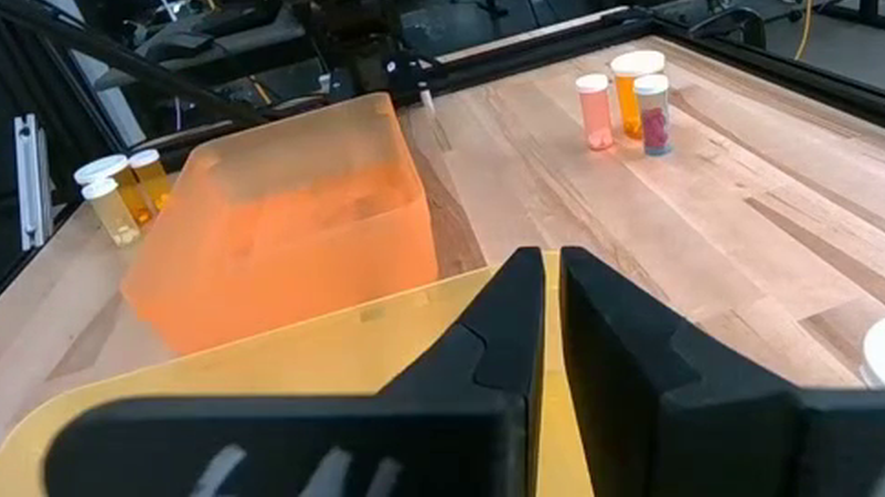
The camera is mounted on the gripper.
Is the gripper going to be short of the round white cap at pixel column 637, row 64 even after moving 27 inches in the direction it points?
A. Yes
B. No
B. No

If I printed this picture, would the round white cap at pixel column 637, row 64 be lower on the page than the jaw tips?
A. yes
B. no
B. no

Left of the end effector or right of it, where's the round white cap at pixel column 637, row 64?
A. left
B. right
B. right

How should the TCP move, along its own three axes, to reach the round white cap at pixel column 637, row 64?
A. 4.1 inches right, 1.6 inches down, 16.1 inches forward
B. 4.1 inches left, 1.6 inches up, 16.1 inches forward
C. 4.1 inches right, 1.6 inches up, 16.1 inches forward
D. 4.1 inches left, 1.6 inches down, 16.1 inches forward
A. 4.1 inches right, 1.6 inches down, 16.1 inches forward

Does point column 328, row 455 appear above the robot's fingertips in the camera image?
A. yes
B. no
B. no

